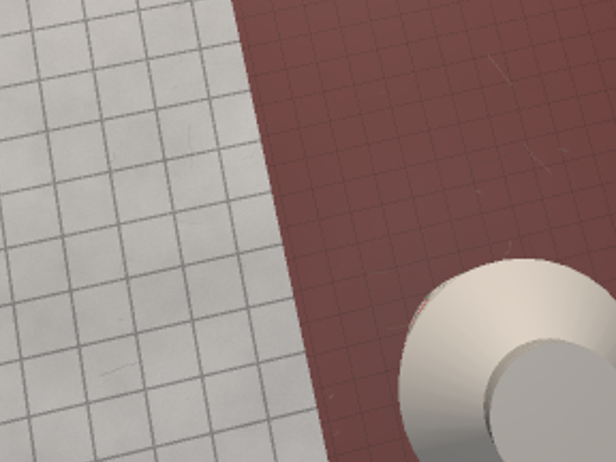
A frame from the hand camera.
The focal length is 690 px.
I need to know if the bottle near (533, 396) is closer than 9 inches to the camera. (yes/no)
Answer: Yes.
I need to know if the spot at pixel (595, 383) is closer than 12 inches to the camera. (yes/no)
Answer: Yes.
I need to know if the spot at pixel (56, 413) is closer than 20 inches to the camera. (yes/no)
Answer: Yes.
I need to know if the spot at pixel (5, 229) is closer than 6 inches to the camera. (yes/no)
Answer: No.
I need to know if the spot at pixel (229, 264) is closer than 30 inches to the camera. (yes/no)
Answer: Yes.
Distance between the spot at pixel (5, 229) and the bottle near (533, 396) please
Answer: ~10.2 inches
